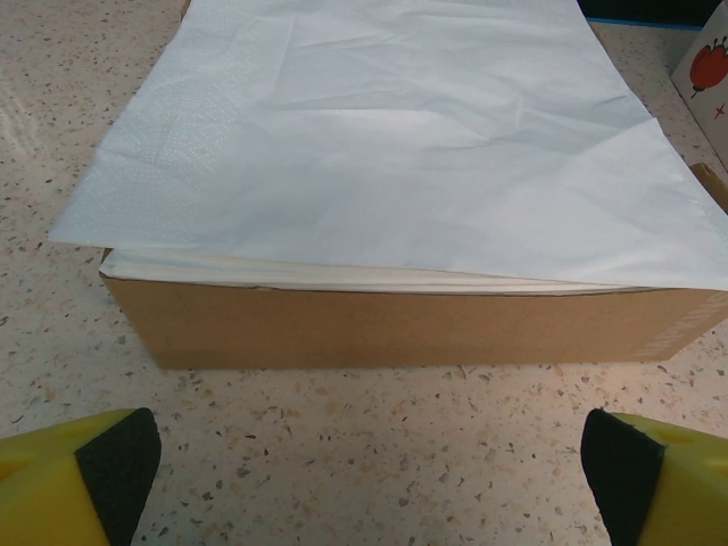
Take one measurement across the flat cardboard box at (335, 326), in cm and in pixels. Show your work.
True size ≈ 19.9 cm
Opposite edges: (130, 321), (699, 336)
Apparent size = √((699 - 130)² + (336 - 321)²) = 569 px
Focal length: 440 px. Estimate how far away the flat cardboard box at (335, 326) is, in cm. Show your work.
Distance from the camera = focal length × true size / apparent size = 440 × 19.9 / 569 = 15.4 cm
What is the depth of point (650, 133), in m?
0.174
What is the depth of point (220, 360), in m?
0.156
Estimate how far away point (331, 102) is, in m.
0.169
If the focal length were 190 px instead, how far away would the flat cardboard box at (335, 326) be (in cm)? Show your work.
Distance from the camera = focal length × true size / apparent size = 190 × 19.9 / 569 = 6.6 cm
